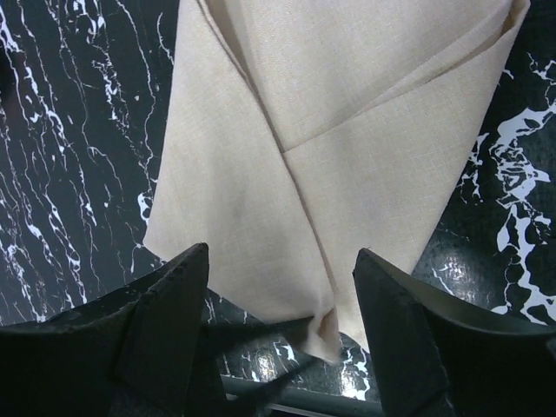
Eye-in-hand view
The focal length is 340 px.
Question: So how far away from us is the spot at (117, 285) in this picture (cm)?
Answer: 39.5cm

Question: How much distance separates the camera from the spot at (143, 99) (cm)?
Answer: 30.4cm

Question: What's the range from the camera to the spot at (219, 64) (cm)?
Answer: 25.3cm

